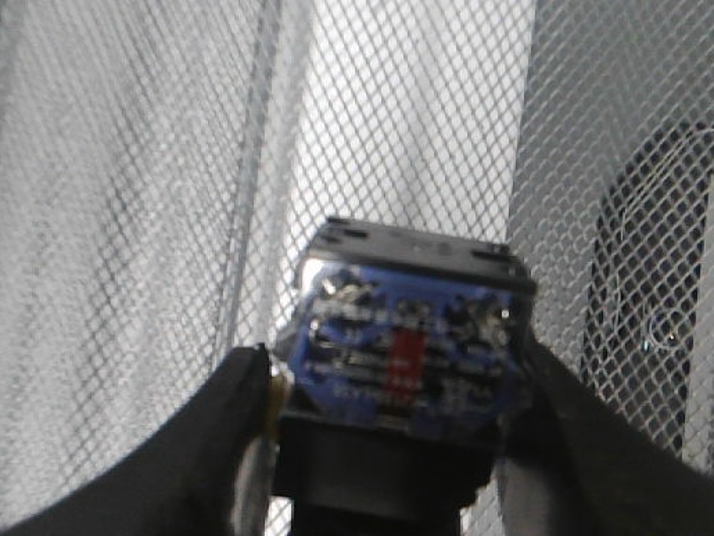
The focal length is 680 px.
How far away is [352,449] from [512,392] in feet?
0.081

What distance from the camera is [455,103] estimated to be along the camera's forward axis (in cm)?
26.0

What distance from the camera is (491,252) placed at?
11.5cm

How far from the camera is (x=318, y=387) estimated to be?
0.331 feet

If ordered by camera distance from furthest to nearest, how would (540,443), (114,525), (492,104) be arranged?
(492,104)
(540,443)
(114,525)

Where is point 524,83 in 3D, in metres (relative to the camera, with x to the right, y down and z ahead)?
(0.065, -0.071, 0.258)

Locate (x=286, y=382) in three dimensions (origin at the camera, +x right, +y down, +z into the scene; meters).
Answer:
(-0.011, 0.018, 0.107)

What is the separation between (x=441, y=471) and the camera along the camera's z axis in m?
0.101

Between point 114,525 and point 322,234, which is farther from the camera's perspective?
point 322,234

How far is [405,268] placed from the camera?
0.331 ft

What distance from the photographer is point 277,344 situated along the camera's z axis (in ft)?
0.357

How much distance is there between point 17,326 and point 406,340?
22.1cm

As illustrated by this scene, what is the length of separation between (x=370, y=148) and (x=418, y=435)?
0.179 meters

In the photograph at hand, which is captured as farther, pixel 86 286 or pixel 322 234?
pixel 86 286

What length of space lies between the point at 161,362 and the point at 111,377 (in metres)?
0.019

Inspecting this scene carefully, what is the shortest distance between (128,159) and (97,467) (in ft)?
0.389

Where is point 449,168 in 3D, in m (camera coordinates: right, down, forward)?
(0.036, -0.039, 0.261)

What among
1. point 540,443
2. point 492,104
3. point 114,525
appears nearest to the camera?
point 114,525

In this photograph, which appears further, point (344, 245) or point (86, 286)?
point (86, 286)

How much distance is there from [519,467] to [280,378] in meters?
0.040

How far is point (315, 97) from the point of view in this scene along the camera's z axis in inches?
10.47

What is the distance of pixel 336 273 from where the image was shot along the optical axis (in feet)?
0.333

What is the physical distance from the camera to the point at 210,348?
0.889ft
